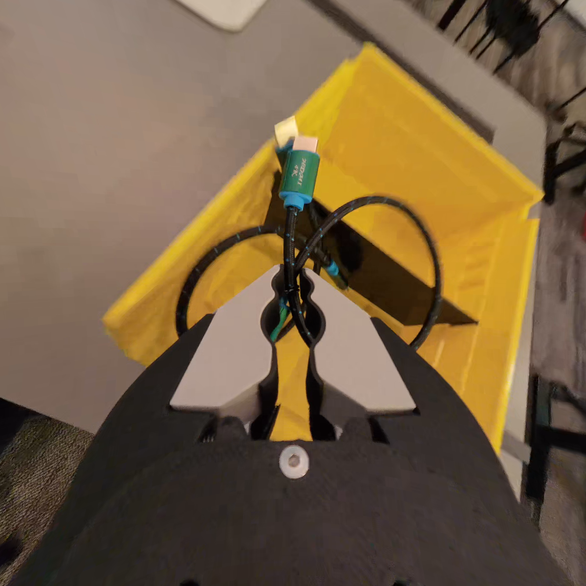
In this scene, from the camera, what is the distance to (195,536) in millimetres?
40

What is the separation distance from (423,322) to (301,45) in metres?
0.392

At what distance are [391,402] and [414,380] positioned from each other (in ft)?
0.038

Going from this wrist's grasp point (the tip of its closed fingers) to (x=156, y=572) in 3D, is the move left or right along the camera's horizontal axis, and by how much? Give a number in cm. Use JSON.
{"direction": "left", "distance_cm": 2.1}

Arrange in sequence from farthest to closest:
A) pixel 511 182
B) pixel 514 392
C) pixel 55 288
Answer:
pixel 514 392
pixel 511 182
pixel 55 288

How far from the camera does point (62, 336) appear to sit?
178 millimetres

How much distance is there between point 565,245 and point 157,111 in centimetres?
244.0

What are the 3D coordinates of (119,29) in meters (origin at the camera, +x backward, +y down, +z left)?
(-0.254, -0.272, 0.179)

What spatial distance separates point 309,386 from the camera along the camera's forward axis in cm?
7.9

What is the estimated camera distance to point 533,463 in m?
1.122

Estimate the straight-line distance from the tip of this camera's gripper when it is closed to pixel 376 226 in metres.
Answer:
0.181

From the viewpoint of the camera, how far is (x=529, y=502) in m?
1.088

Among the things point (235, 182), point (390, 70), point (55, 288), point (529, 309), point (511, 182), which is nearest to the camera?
point (235, 182)

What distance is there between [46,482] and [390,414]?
1013 mm

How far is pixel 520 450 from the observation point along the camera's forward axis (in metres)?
0.270

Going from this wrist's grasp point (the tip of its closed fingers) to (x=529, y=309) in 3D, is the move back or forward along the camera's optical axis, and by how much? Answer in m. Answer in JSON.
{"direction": "forward", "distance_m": 0.185}

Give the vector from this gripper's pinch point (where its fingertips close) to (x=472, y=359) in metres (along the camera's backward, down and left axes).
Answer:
(-0.032, 0.065, -0.134)

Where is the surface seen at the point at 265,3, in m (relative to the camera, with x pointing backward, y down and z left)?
(-0.331, -0.389, 0.037)

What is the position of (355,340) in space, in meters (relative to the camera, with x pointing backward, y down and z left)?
(-0.084, 0.016, -0.021)

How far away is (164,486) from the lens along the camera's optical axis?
46mm

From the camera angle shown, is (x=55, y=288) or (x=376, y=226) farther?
(x=376, y=226)

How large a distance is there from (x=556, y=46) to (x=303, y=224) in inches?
169.09

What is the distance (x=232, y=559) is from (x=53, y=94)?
347mm

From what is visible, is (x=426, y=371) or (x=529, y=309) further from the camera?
(x=529, y=309)

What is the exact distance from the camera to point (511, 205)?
24.2 cm

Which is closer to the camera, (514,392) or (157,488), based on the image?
(157,488)

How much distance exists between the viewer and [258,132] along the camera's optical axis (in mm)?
276
